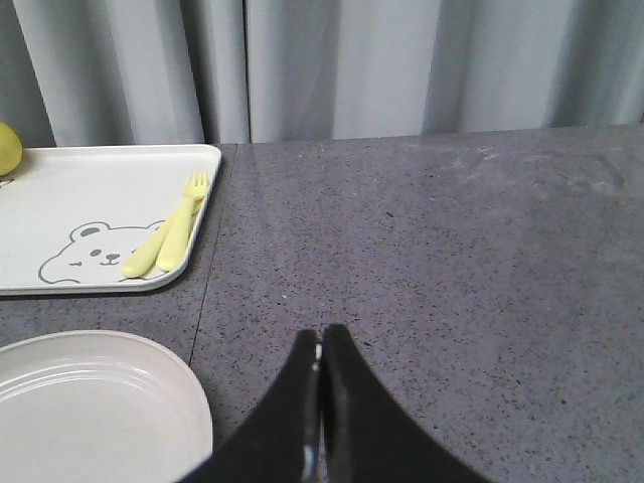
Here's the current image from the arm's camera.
The spot at (310, 218) and the spot at (551, 270): which one is nearer to the camera?
A: the spot at (310, 218)
B: the spot at (551, 270)

B

Estimate the distance from the camera to the spot at (59, 248).
A: 0.456 metres
B: 0.978 metres
C: 0.213 metres
D: 2.099 metres

A

Find out if the spot at (442, 306) is farther than 0.24 metres from the camera
A: No
B: Yes

B

Along the viewing direction, how far away is the spot at (493, 223)?
A: 0.788 metres
B: 2.107 metres
C: 0.482 metres
D: 1.289 metres

C

Is the spot at (240, 280) in excess of 1 metre from the lens?
A: No
B: Yes

A

Check: the spot at (285, 265) nearer than 0.26 metres to camera?
A: No
B: Yes

A

Judging from the image, how far is the spot at (493, 223) from the spot at (59, 248)?
A: 0.147 metres
B: 0.089 metres
C: 0.245 metres
D: 0.407 metres

D

